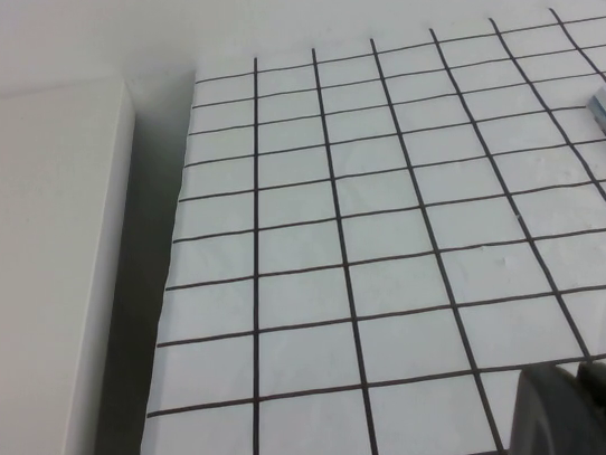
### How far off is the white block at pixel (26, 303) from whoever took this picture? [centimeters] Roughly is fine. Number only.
38

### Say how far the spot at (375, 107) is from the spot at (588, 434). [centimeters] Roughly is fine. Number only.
42

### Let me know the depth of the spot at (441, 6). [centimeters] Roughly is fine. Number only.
57

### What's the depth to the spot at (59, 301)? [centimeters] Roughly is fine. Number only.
38

